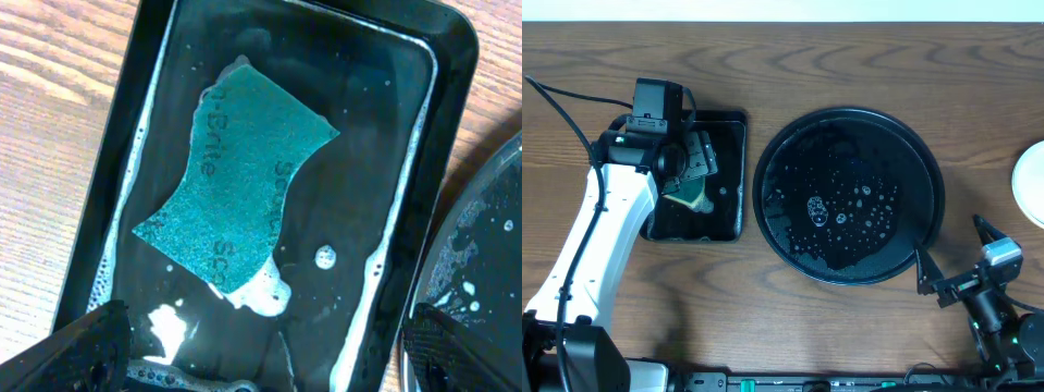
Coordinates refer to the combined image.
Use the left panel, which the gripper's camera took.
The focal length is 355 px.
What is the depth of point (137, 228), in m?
0.20
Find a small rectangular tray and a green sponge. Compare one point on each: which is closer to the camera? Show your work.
Small rectangular tray: pixel (375, 142), depth ~ 23.4 cm
Green sponge: pixel (239, 179), depth ~ 20.1 cm
Depths: 20.1 < 23.4
Answer: green sponge
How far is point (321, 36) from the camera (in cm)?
22.8
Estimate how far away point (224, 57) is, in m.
0.22
